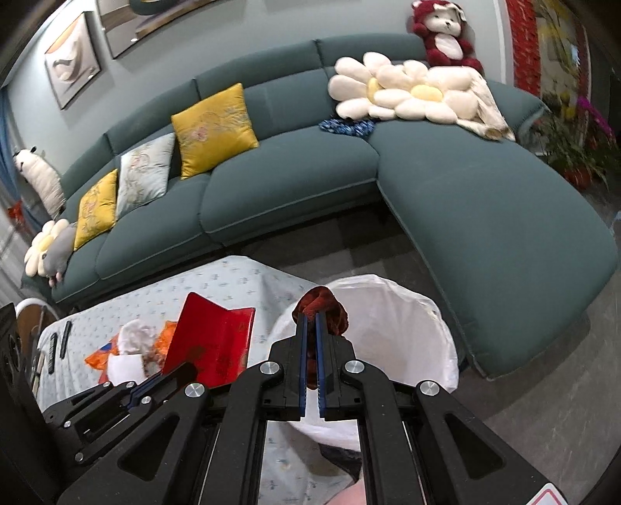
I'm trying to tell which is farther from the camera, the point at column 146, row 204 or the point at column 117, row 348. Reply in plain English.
In terms of distance to the camera, between the point at column 146, row 204 and the point at column 117, row 348 the larger belongs to the point at column 146, row 204.
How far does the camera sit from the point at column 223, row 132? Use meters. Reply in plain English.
The point at column 223, row 132 sits 0.958 m from the camera.
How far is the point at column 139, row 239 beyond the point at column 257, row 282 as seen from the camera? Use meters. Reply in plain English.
The offset in depth of the point at column 139, row 239 relative to the point at column 257, row 282 is 0.390 m.
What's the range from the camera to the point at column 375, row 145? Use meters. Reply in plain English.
From the viewpoint of this photo, the point at column 375, row 145 is 0.837 m away.
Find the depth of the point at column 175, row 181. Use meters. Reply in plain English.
The point at column 175, row 181 is at a depth of 1.050 m.
